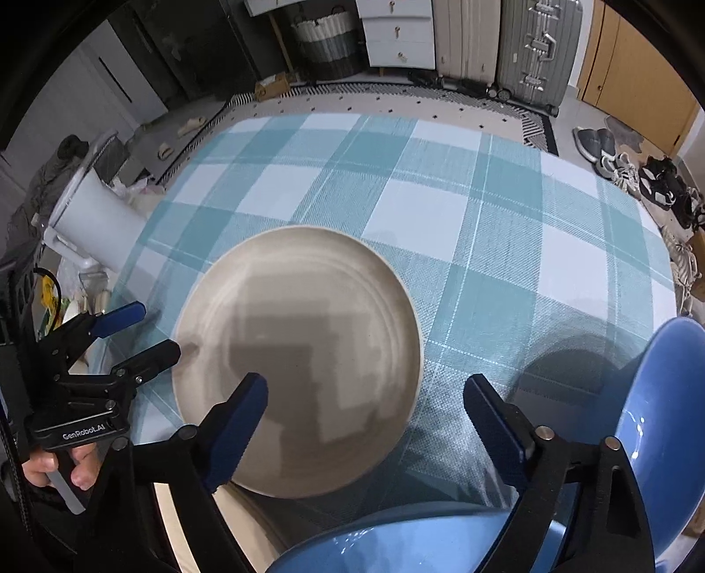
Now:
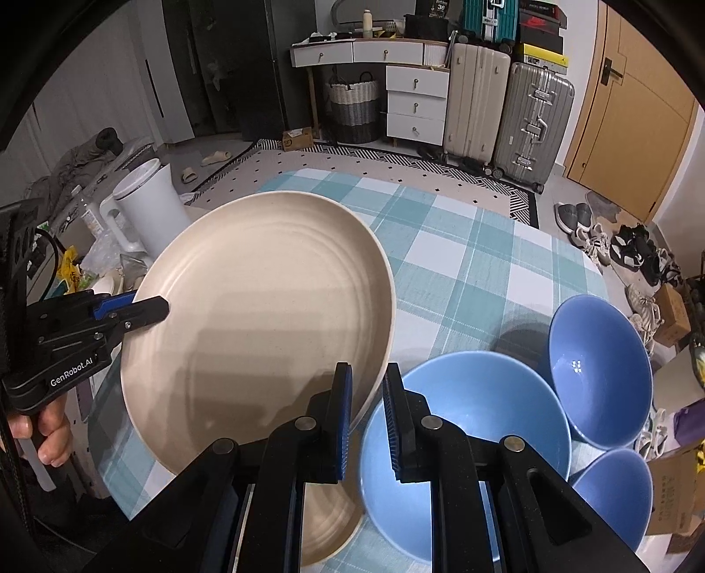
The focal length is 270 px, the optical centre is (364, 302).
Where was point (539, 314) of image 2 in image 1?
[588, 318]
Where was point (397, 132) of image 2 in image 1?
[381, 61]
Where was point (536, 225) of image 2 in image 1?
[556, 152]
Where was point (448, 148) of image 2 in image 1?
[442, 71]
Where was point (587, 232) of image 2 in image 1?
[613, 162]
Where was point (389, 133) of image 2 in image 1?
[373, 63]
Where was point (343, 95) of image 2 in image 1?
[312, 32]
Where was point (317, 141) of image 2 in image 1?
[294, 85]
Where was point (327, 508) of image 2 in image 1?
out of view
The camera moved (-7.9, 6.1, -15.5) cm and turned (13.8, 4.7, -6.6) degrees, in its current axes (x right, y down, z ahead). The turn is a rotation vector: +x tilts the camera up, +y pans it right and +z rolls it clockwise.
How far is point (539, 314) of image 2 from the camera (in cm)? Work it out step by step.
In image 1: (588, 318)
Lens distortion: too large to triangulate
Estimated depth ≈ 33.3 cm
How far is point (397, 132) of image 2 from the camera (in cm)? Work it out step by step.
In image 1: (381, 61)
Lens distortion: too large to triangulate
Estimated depth ≈ 156.9 cm
